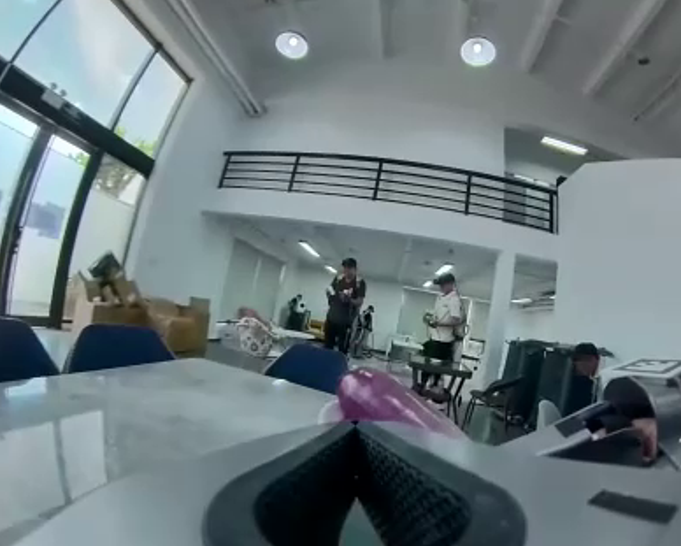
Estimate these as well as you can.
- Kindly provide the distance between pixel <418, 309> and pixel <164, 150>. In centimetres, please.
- 671 cm
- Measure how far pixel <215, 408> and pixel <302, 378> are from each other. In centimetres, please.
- 63 cm
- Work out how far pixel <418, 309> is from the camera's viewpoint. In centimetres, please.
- 703 cm
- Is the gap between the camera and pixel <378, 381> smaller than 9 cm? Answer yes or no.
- no
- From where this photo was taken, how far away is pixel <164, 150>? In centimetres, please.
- 371 cm
